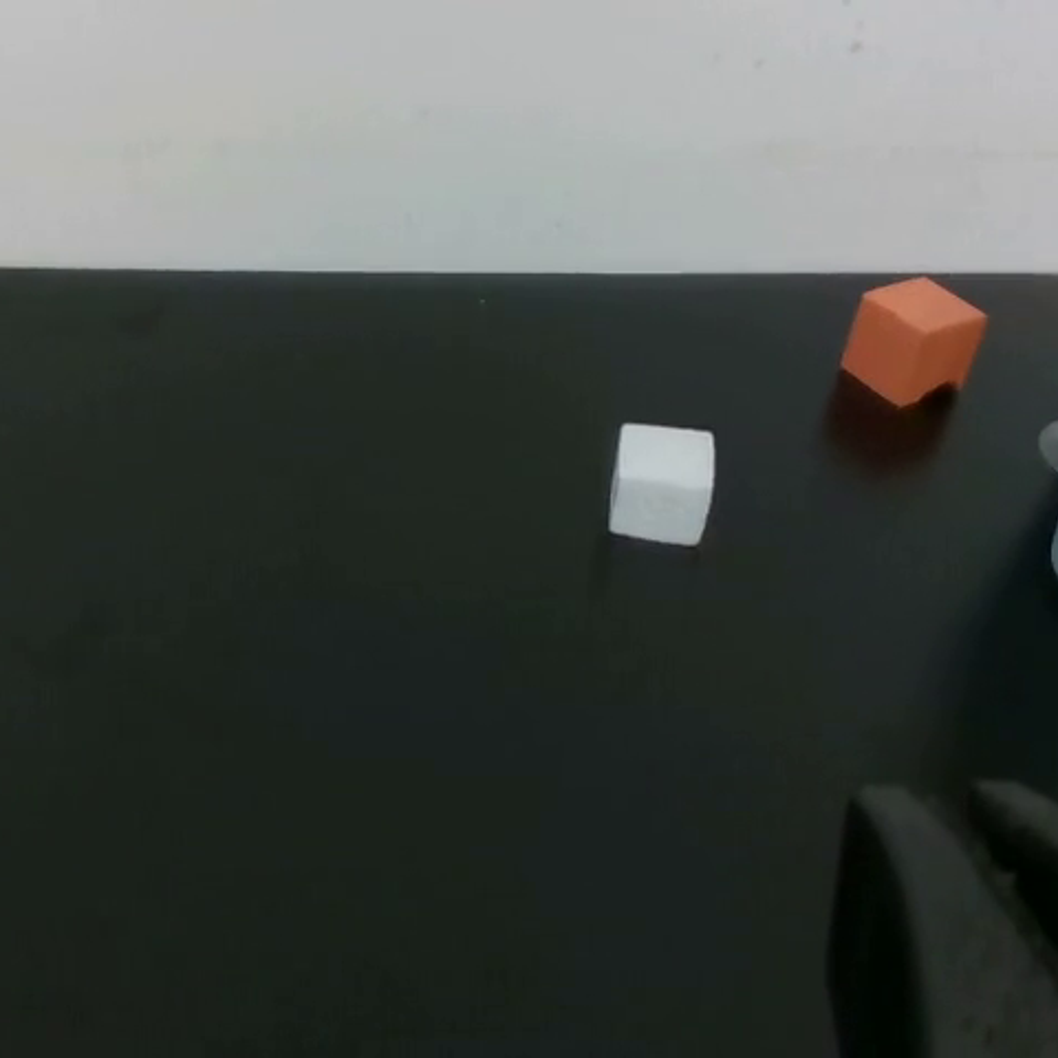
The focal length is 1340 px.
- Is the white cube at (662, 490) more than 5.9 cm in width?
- nope
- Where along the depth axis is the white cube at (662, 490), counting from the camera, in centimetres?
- 46.6 cm
